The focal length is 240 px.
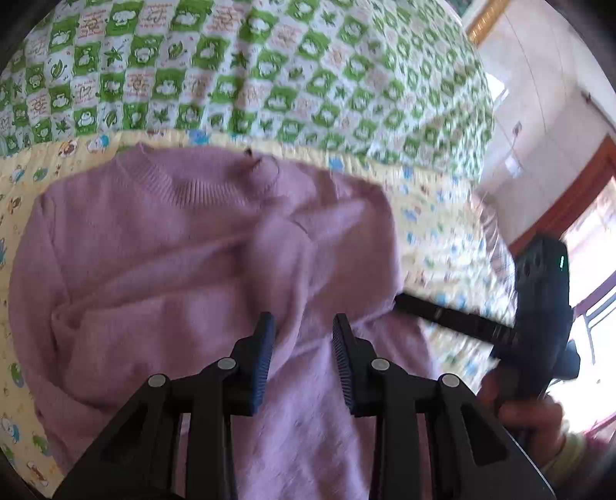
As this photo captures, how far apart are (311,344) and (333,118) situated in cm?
30.9

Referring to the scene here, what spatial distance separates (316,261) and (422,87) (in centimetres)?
35.1

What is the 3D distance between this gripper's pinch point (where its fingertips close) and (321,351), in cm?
12.0

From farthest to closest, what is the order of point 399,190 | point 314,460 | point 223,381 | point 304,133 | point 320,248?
point 399,190 > point 304,133 > point 320,248 > point 314,460 > point 223,381

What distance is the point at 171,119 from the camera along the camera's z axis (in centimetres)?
22.6

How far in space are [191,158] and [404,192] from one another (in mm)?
389

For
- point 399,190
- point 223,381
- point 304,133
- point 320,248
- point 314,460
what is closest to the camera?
point 223,381

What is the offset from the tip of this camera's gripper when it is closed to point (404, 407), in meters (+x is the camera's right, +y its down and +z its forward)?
(0.031, 0.011, -0.073)

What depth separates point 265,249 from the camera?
224 millimetres

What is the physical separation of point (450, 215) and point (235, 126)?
0.51 m

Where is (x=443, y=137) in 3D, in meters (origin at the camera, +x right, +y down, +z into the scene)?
(0.306, -0.265, 0.404)

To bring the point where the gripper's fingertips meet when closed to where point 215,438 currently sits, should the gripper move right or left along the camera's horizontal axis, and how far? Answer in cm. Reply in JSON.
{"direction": "left", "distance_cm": 2.3}

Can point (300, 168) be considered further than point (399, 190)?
No

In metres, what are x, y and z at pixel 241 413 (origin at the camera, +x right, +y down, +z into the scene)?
(-0.021, 0.052, 0.066)

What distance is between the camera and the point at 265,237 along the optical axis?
227 millimetres

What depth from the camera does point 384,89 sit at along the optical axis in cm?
28.0

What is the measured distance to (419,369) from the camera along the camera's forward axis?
0.25 meters

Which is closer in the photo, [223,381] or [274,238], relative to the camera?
[223,381]

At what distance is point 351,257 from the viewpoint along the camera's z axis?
0.28 m

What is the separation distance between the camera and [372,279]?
277 millimetres

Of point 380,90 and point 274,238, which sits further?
point 380,90

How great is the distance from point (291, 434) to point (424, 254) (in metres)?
0.35

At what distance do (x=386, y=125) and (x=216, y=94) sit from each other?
27.7cm

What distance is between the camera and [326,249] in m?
0.27

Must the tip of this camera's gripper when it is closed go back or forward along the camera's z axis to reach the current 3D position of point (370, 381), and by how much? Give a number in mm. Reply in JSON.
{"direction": "back", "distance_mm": 56}

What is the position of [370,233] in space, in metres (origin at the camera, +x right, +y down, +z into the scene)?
(0.089, -0.033, 0.304)

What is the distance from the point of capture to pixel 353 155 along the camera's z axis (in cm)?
38.8
